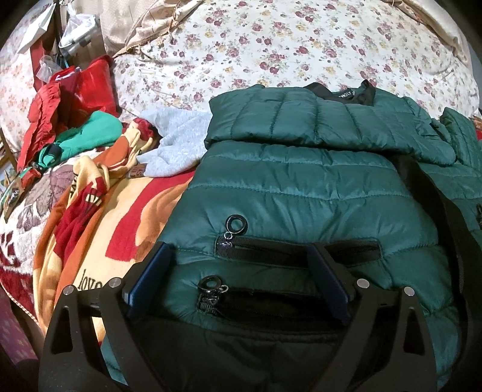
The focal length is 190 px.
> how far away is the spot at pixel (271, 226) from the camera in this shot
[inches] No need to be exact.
4
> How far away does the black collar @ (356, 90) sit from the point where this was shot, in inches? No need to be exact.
11
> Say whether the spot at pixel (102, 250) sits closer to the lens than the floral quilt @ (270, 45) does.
yes
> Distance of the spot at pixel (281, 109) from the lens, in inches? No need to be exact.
8
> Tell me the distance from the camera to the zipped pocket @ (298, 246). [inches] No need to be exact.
4
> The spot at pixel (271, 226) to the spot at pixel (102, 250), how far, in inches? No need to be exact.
7
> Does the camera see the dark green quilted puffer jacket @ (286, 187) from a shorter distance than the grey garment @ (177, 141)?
yes
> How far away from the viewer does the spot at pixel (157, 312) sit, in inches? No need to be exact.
3
